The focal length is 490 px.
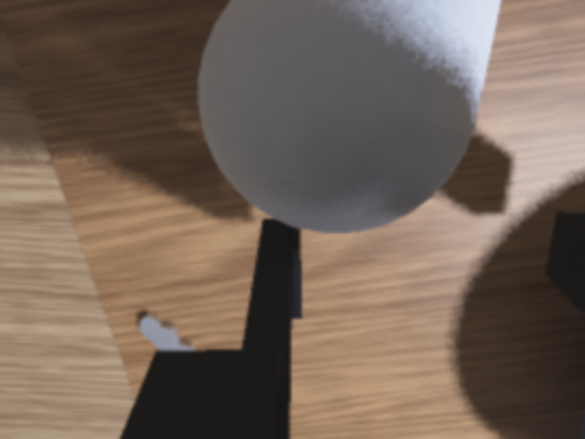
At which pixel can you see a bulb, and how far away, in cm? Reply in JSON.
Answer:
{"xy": [393, 22], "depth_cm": 7.5}

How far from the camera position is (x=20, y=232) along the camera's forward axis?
14.8cm

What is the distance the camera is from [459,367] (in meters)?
0.168

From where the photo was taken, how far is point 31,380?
172 mm

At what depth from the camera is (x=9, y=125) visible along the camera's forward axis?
13.4cm

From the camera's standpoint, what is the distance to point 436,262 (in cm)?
15.1

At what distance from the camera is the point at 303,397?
173 millimetres

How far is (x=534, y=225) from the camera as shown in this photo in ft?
0.477
